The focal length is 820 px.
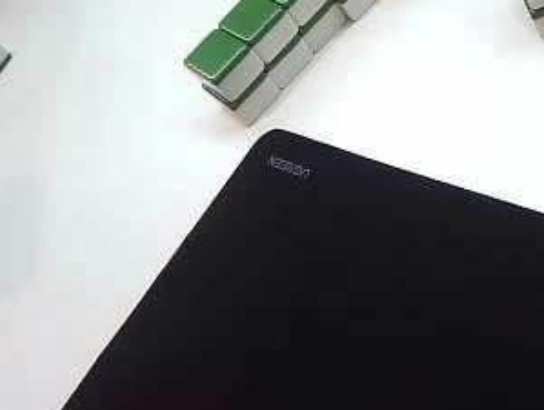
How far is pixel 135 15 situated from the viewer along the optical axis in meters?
0.715

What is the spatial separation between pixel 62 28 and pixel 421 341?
20.51 inches

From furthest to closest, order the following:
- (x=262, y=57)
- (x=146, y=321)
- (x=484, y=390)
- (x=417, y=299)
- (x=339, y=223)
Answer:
(x=262, y=57), (x=146, y=321), (x=339, y=223), (x=417, y=299), (x=484, y=390)

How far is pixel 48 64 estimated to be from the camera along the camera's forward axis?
749 millimetres

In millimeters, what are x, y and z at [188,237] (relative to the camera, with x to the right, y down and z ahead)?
(-50, 19, 511)

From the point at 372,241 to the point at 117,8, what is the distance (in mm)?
408

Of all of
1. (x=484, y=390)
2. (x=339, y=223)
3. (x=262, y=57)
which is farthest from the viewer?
(x=262, y=57)

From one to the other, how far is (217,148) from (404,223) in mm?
171

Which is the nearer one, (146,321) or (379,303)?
(379,303)

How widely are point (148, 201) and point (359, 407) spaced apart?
0.774 feet

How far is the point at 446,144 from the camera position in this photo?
0.440 metres

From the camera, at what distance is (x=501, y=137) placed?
1.380 ft

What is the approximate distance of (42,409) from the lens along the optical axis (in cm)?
50.2

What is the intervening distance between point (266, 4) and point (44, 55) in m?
0.302

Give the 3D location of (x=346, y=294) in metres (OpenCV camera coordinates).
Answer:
(0.038, 0.045, 0.419)

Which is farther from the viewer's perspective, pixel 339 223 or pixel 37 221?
pixel 37 221

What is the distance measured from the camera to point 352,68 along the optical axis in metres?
0.520

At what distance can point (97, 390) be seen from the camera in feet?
1.579

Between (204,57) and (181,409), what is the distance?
0.219m

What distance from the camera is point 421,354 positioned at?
1.229ft

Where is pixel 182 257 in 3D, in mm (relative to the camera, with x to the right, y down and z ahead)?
(-52, 31, 503)

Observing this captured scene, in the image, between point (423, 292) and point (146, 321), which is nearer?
point (423, 292)

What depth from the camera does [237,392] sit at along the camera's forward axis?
1.388 ft
